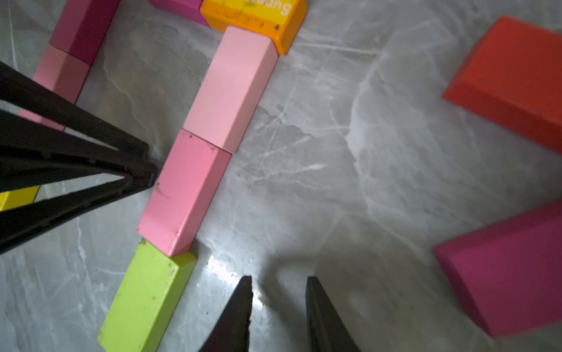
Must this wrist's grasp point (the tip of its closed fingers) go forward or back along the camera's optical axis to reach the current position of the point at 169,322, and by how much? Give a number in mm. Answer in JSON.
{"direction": "forward", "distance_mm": 22}

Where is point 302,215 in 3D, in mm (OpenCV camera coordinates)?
(12, 19, 104)

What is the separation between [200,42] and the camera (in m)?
0.133

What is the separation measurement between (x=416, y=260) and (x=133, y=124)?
0.616 feet

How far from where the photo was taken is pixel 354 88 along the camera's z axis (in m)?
0.104

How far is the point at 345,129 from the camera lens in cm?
10.3

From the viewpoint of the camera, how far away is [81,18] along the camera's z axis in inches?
5.71

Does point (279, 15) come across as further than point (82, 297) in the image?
No

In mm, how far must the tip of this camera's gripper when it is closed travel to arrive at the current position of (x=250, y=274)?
21

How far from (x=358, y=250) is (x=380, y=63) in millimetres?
89

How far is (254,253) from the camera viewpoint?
10.8 centimetres

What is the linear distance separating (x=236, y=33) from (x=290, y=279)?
126mm

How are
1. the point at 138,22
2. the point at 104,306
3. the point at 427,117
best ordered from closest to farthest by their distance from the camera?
1. the point at 427,117
2. the point at 104,306
3. the point at 138,22

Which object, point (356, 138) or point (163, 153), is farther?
point (163, 153)

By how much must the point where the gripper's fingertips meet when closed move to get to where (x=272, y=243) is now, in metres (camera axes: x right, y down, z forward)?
(-0.004, -0.017, 0.011)

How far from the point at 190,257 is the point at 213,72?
0.098m

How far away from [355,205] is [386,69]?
0.217 ft

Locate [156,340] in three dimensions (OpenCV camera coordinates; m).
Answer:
(-0.069, 0.086, 0.110)

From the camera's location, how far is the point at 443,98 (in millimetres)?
93

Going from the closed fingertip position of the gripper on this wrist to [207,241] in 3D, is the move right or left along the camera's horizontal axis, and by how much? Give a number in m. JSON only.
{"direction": "left", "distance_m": 0.042}

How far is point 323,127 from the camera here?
0.106 meters

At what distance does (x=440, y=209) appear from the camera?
0.291 feet

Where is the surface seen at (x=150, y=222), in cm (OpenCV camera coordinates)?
(-7.1, 2.4, 11.0)

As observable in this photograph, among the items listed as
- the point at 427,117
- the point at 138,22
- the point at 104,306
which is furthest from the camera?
the point at 138,22

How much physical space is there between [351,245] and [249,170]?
0.065m

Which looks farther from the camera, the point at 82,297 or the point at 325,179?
the point at 82,297

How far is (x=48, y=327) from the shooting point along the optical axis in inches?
5.54
